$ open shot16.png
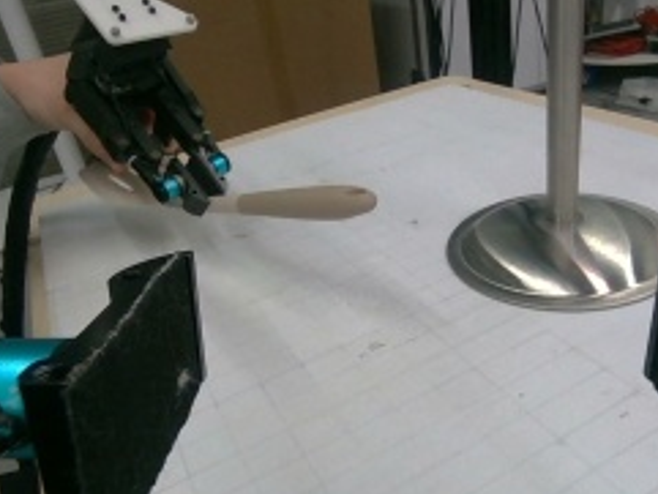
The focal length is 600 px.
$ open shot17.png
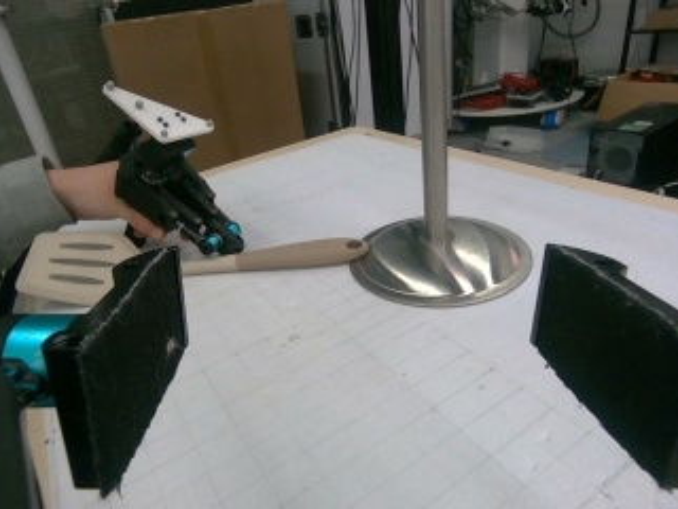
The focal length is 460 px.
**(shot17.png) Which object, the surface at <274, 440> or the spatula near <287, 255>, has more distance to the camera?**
the spatula near <287, 255>

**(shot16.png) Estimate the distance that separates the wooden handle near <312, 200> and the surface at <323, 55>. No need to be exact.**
164 cm

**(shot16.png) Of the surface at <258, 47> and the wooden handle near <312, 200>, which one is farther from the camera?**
the surface at <258, 47>

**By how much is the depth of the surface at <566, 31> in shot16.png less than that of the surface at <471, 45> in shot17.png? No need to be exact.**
253 cm

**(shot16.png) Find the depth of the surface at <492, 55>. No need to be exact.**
141 cm

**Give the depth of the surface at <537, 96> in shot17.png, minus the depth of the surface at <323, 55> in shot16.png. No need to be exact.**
82 cm

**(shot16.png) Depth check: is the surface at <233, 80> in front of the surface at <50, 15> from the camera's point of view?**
yes

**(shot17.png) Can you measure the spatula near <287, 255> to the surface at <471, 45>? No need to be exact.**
287 cm

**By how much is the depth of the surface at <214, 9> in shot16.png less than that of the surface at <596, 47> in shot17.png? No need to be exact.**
116 cm

